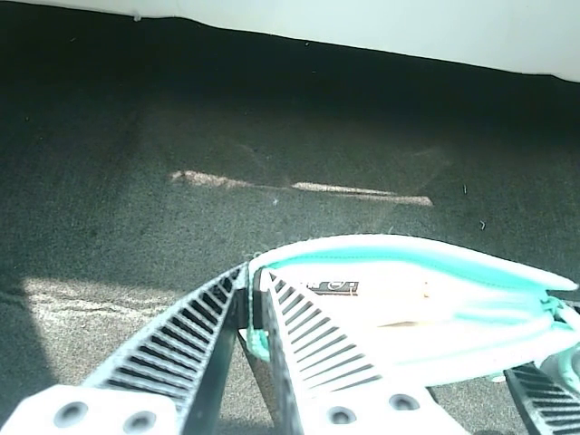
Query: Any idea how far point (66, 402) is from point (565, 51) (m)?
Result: Just about 0.439 meters.
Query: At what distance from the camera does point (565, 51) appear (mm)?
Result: Point (565, 51) sits about 358 millimeters away.
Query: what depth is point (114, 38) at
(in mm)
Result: 357 millimeters.
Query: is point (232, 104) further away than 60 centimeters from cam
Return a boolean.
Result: False
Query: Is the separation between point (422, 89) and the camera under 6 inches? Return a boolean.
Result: False
